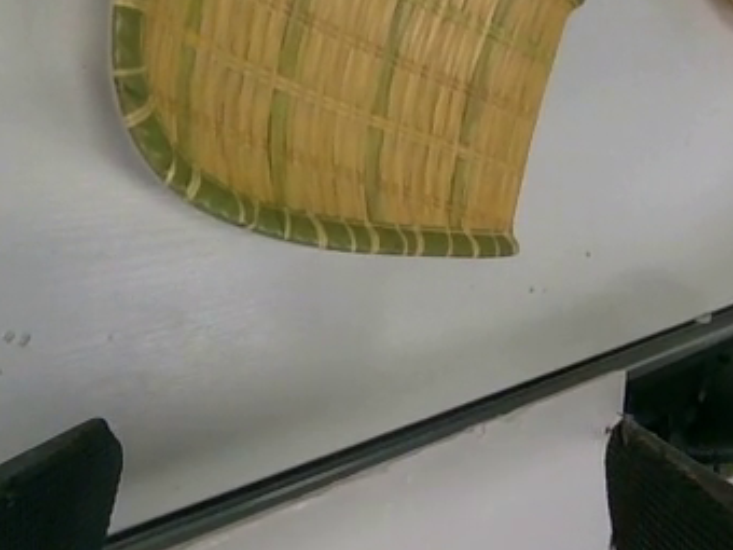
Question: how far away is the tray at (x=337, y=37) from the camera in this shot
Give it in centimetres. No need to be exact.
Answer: 34 centimetres

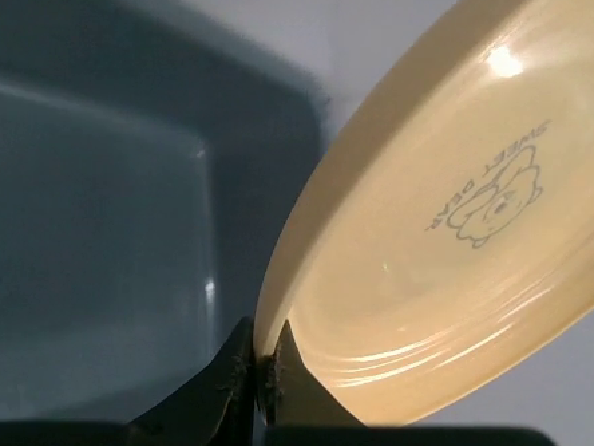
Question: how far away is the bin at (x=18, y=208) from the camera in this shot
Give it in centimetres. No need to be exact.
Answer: 39 centimetres

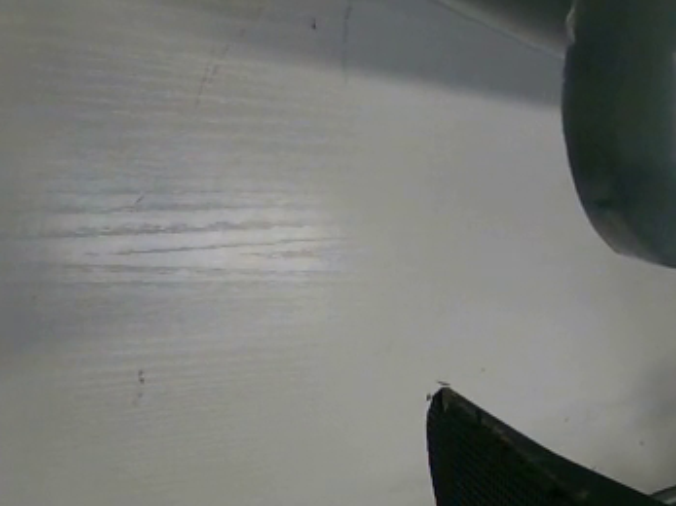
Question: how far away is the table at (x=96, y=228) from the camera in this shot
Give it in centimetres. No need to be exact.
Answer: 22 centimetres

